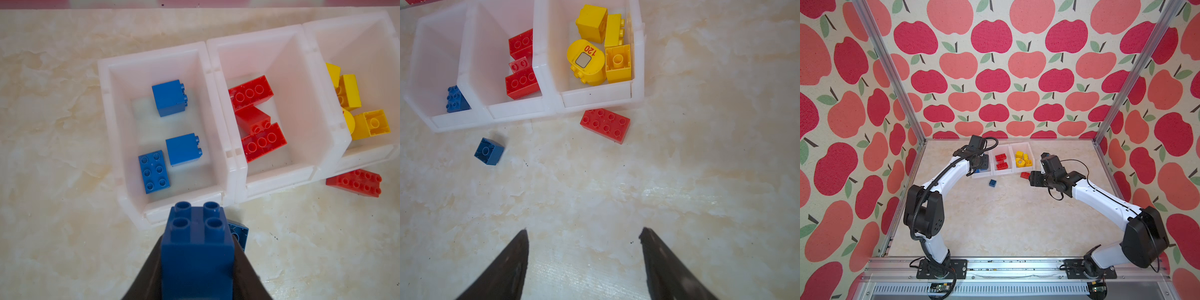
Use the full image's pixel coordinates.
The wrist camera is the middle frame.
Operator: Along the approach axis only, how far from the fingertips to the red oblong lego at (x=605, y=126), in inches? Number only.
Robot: 6
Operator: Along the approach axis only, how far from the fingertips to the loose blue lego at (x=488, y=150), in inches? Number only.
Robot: 7
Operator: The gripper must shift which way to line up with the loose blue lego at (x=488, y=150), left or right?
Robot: left
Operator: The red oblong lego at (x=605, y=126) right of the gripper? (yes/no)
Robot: Yes.
